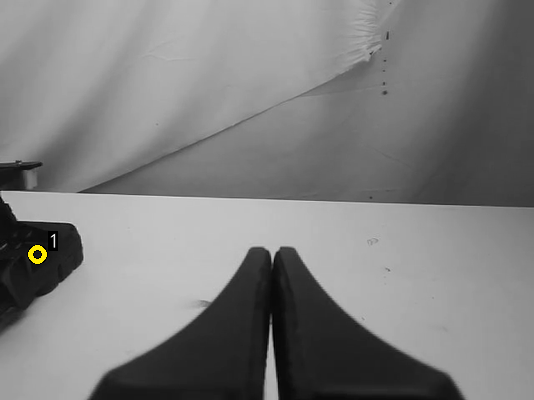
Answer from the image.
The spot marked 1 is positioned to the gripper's left.
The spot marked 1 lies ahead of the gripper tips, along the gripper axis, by 30 cm.
